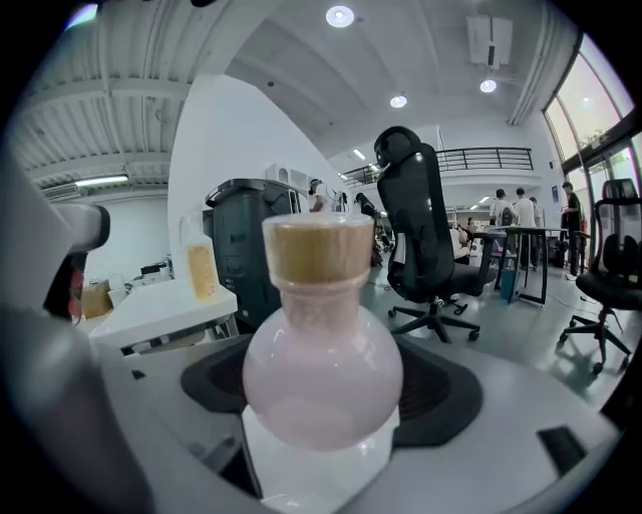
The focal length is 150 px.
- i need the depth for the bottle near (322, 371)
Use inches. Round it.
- 2 inches or so.
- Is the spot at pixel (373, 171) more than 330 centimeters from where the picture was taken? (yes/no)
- Yes
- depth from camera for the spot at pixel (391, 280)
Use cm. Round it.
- The spot at pixel (391, 280) sits about 82 centimeters away.
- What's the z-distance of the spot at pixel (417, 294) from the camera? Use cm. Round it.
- Approximately 64 centimeters.
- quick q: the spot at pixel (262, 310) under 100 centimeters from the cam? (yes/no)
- Yes
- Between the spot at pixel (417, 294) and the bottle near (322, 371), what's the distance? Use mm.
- Around 753 millimeters, point to point.
